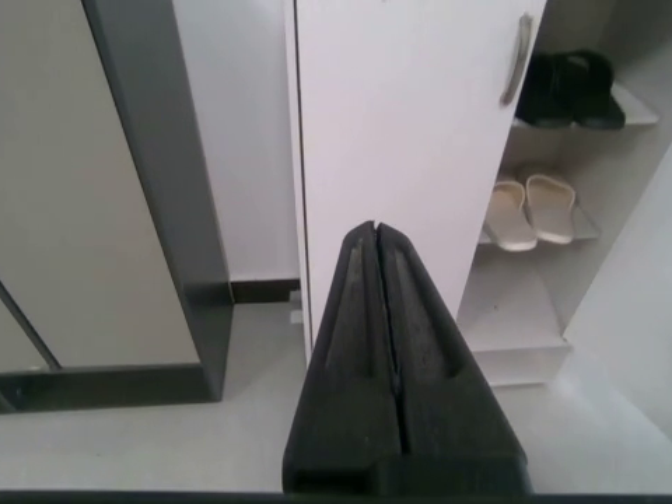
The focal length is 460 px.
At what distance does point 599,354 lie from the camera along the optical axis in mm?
818

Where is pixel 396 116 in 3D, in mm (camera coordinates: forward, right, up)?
(530, 68, 154)

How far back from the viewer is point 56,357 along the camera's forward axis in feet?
2.616

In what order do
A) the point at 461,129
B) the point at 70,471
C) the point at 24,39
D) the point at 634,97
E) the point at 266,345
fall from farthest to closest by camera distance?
the point at 266,345 → the point at 70,471 → the point at 634,97 → the point at 461,129 → the point at 24,39

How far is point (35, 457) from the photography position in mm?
871

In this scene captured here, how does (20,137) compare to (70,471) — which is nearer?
(20,137)

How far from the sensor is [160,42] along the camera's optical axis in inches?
24.54

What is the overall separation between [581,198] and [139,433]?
950mm

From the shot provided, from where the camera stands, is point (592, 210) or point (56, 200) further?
point (592, 210)

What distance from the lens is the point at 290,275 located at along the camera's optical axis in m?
1.103

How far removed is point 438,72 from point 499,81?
0.071 meters

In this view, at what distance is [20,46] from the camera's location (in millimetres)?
450

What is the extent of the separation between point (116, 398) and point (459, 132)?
81.7 cm

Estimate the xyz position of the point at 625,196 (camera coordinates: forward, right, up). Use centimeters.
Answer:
(71.7, 44.9, 8.6)

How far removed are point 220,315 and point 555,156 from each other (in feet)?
2.447

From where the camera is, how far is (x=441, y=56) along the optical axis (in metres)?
0.488

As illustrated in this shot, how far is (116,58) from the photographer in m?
0.478

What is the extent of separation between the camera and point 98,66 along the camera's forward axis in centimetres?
46.4

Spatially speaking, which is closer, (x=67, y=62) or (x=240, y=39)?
(x=67, y=62)

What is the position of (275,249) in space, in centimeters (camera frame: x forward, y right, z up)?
(105.3, -14.0, 0.4)

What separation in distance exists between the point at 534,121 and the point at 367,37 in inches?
10.68

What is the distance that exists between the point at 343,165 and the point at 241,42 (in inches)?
13.13

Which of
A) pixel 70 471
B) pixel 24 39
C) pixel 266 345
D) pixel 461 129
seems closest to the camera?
pixel 24 39
